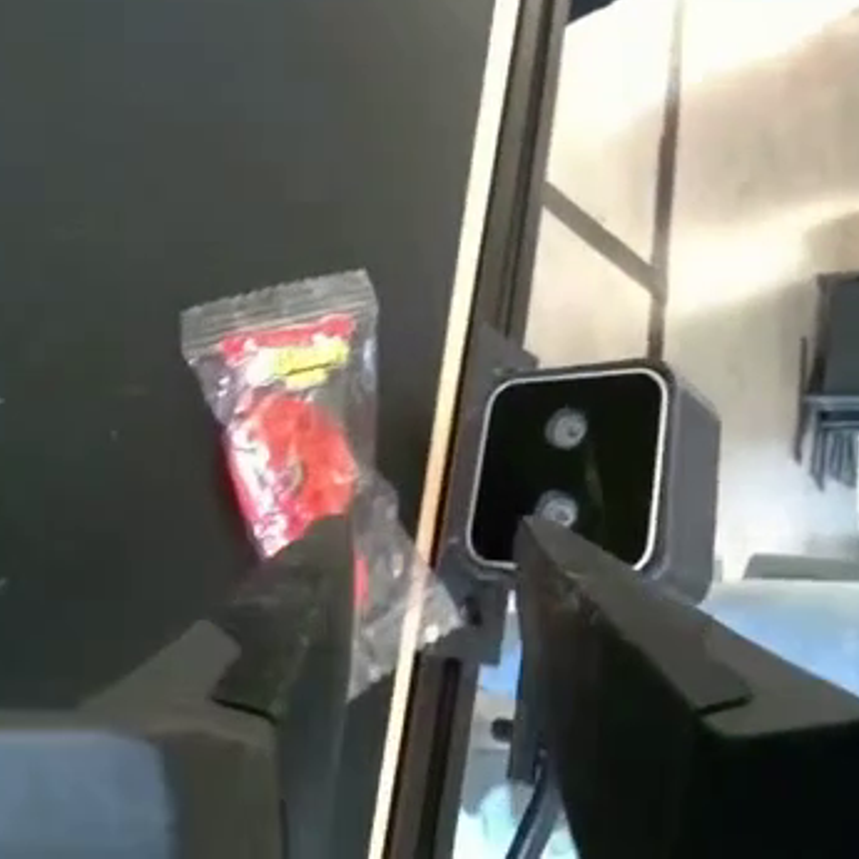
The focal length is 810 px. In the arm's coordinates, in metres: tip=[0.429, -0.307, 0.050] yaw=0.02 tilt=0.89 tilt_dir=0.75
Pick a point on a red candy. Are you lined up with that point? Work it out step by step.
Red candy: at (290, 424)
Where the gripper would land if lowered straight down: (229, 563)
Gap right in the image ~ 0.007 m
Gap up in the image ~ 0.026 m
Image right, in the arm's axes = (cos(yaw), sin(yaw)) = (cos(0.02), sin(0.02)) = (1.000, 0.020)
Image up, in the arm's axes = (-sin(yaw), cos(yaw)) = (-0.020, 1.000)
Move = gap right * image right + gap up * image up = 0.007 * (1.000, 0.020) + 0.026 * (-0.020, 1.000) = (0.006, 0.026) m
New position = tip + move = (0.429, -0.307) + (0.006, 0.026) = (0.435, -0.281) m
Distance to move = sqrt(0.006**2 + 0.026**2) = 0.027 m
Lined up (within 0.02 m)? 0.027 >= 0.02, so no
